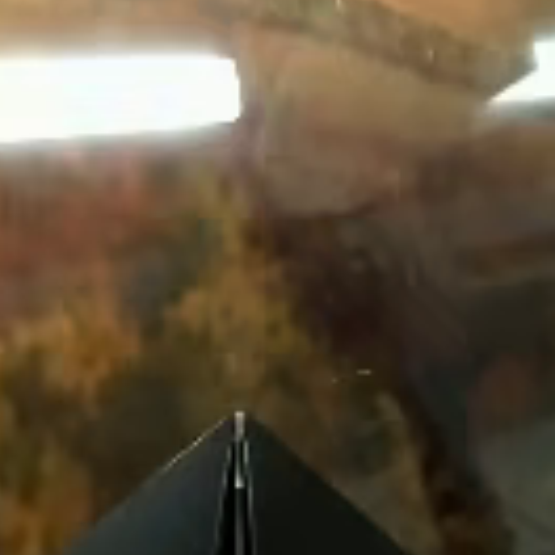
Q1. Compare the spot at column 531, row 86 with the spot at column 119, row 414: which one is closer to the camera?
A1. spot at column 119, row 414

Q2. How far into the scene is the spot at column 245, row 161, counting from the camera, in inches? Number only.
A2. 18.2

Q3. the camera and the spot at column 23, row 519 more than 32 inches apart?
A3. No.

Q4. I'm checking: the spot at column 451, row 485 further than 9.7 inches from the camera?
A4. Yes.

Q5. What's the straight distance from the spot at column 119, row 414 over to the spot at column 245, row 161, in inches? Number only.
A5. 5.0

Q6. distance from camera to the spot at column 296, row 128, in inches? Number only.
A6. 18.8

